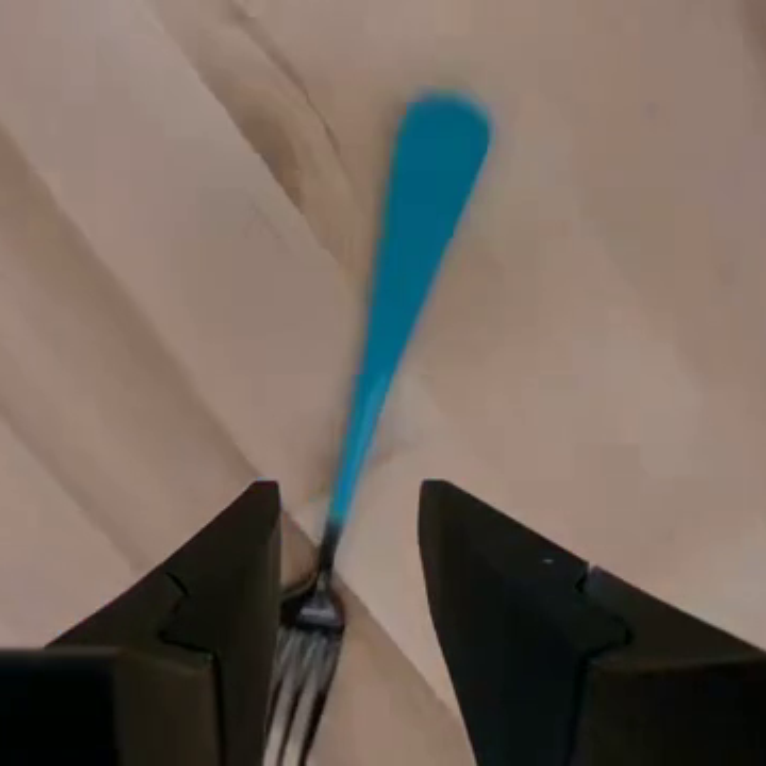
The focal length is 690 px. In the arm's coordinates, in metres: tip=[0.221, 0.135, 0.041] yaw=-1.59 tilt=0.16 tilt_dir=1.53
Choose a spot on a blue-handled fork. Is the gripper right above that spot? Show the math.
Blue-handled fork: pixel (379, 311)
Where the gripper would land: (379, 391)
Offset right in the image ≈ -0.001 m
Offset up in the image ≈ 0.018 m
Image right, in the arm's axes = (cos(yaw), sin(yaw)) = (cos(-1.59), sin(-1.59)) = (-0.019, -1.000)
Image up, in the arm's axes = (-sin(yaw), cos(yaw)) = (1.000, -0.019)
Move = offset right × image right + offset up × image up = -0.001 × (-0.019, -1.000) + 0.018 × (1.000, -0.019) = (0.018, 0.001) m
New position = tip + move = (0.221, 0.135) + (0.018, 0.001) = (0.239, 0.136) m
Distance to move = √(0.018² + 0.001²) = 0.018 m
Lined up (within 0.02 m)? 0.018 < 0.02, so yes
